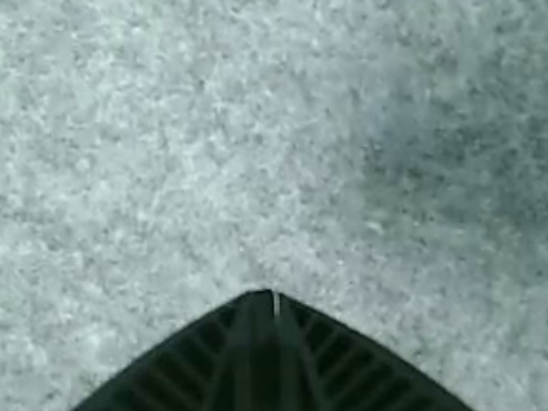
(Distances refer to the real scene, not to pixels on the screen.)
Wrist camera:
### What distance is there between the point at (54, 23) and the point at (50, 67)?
0.008 m

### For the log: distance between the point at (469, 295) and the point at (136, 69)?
0.072 m

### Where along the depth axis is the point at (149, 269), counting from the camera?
0.162 m

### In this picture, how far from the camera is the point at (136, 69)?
0.150 m

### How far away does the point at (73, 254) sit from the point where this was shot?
0.162 m

